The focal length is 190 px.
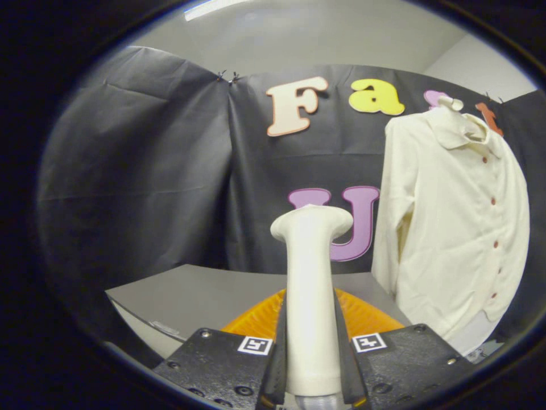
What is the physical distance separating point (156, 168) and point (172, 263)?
334 millimetres

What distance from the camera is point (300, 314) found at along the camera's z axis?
9.6 centimetres

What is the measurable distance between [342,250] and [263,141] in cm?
55.4

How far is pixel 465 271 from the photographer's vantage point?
0.163 metres

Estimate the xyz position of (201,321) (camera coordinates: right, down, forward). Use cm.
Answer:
(-11.1, 17.9, 19.7)

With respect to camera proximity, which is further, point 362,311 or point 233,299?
point 233,299

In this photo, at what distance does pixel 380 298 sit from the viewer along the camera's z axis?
22.4 cm

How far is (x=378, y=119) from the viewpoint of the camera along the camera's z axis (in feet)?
1.874

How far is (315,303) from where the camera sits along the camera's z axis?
10.0 centimetres

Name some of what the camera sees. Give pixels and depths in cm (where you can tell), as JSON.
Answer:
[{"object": "cream-white garment steamer", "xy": [311, 285], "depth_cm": 11.2}, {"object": "cream button-up shirt", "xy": [456, 228], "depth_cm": 18.9}, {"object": "grey table", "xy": [195, 296], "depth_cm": 28.3}, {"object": "black cloth wall", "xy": [144, 170]}]

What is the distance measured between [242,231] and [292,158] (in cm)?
35.6

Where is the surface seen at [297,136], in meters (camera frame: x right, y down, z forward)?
(0.081, -0.299, 0.661)

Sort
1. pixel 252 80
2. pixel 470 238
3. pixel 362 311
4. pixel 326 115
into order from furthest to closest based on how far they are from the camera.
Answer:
pixel 252 80 → pixel 326 115 → pixel 470 238 → pixel 362 311

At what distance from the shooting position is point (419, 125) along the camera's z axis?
9.53 inches

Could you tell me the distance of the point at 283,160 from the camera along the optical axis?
2.222 ft

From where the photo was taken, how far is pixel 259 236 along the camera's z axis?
0.707 m

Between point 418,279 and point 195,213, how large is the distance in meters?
0.613

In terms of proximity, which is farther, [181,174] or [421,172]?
[181,174]
